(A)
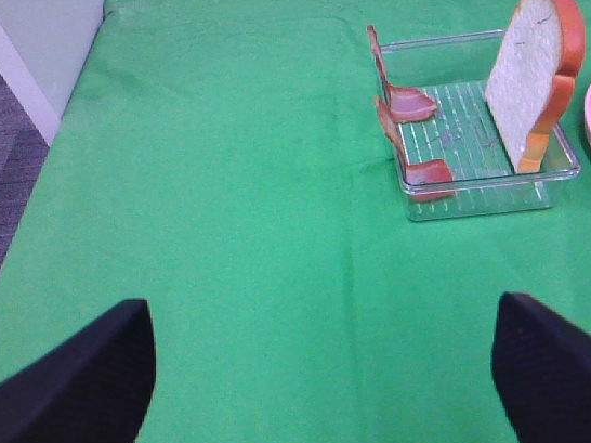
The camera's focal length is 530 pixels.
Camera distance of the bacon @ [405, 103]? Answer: 0.529 metres
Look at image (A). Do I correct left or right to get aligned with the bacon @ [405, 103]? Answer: right
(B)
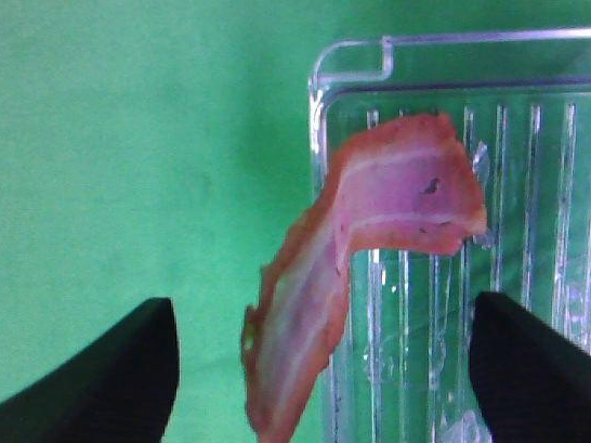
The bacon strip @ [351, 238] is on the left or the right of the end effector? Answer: right
